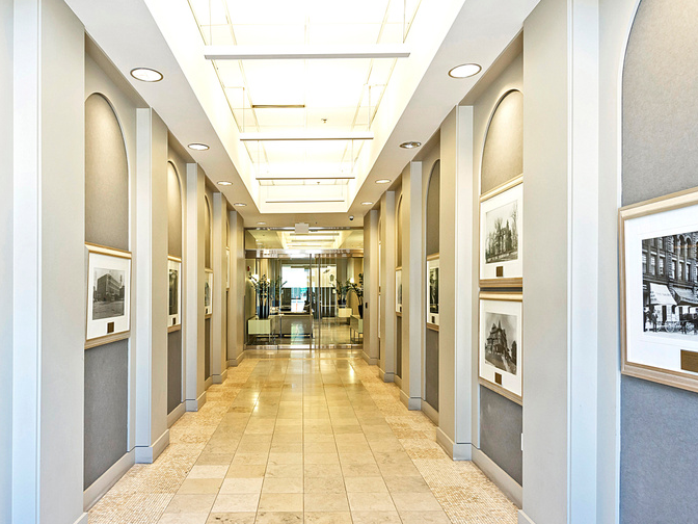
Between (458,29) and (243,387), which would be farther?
(243,387)

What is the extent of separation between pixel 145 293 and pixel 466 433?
354cm

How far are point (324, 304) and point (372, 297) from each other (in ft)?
11.9

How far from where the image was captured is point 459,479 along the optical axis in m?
4.51

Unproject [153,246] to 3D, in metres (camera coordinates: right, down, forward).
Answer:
(-2.01, -0.15, 5.04)

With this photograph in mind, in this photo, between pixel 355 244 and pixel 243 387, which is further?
pixel 355 244

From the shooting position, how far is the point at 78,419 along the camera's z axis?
321 centimetres

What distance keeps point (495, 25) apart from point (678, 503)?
2.98 metres

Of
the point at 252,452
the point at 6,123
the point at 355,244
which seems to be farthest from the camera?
the point at 355,244

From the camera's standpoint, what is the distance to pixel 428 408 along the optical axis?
6.81 meters

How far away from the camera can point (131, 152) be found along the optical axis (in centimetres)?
483

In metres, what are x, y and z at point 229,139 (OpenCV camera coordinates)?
(-1.59, -1.59, 6.58)

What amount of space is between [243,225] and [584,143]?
10465 mm

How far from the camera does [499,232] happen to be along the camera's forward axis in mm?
4301

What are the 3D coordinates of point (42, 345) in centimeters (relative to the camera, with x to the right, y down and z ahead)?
(-176, 48, 275)

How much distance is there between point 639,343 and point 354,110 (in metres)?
5.26

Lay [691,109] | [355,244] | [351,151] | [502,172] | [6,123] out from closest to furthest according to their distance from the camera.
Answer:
[691,109], [6,123], [502,172], [351,151], [355,244]

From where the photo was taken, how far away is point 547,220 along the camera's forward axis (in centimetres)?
315

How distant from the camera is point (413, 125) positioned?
18.0 feet

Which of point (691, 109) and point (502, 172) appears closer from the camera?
point (691, 109)

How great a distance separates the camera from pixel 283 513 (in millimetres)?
3768

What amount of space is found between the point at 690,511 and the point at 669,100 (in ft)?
6.08

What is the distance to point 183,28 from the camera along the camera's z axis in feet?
13.1
